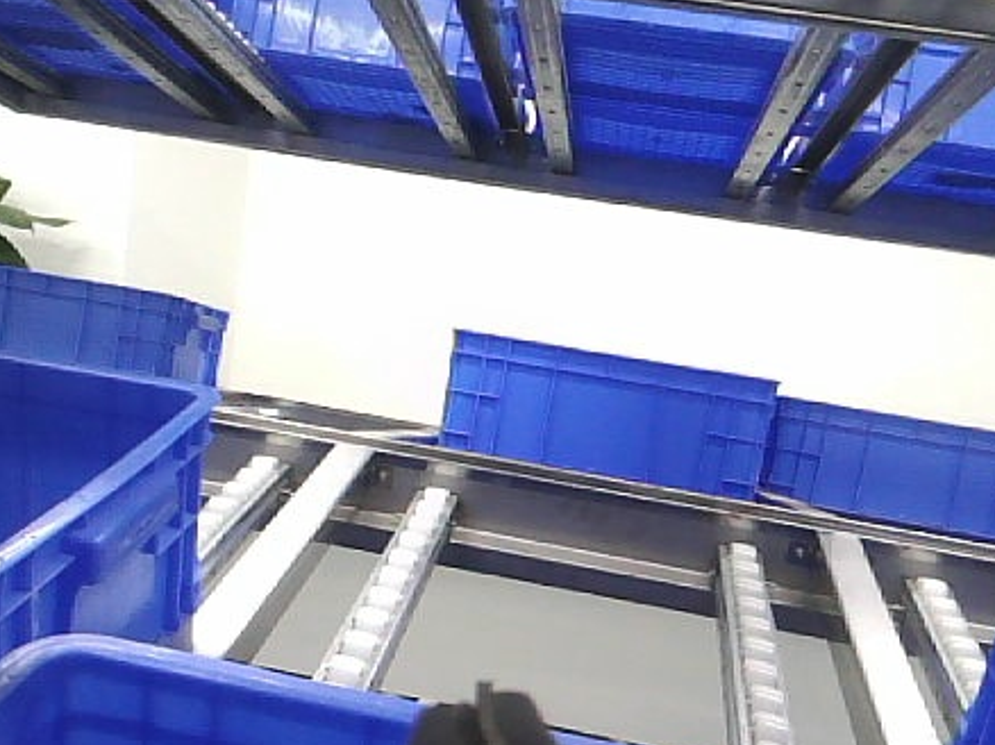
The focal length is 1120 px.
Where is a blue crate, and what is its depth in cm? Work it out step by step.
Position in the image: (525, 400)
Edges: (447, 388), (765, 441)
Size in pixels = sqrt((765 - 447)**2 + (441 - 388)**2) = 322 px
True size ~ 42.4 cm
Depth = focal length * true size / size in pixels = 1120 * 42.4 / 322 = 147.5 cm
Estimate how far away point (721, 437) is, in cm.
147.1
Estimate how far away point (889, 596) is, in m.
1.082
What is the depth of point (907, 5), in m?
1.049
